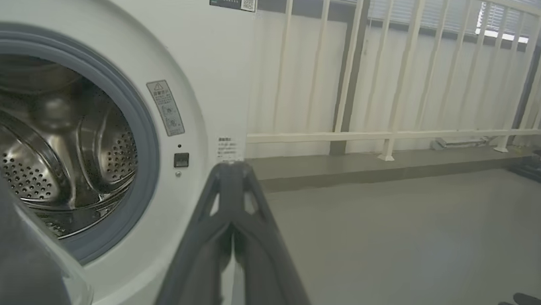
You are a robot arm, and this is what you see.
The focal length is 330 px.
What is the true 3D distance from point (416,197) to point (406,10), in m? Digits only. 0.85
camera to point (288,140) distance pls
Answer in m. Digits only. 1.46
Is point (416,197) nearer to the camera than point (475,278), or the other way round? point (475,278)
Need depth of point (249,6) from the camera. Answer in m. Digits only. 0.43
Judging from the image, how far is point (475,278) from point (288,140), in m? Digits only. 0.78
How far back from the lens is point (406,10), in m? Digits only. 1.50
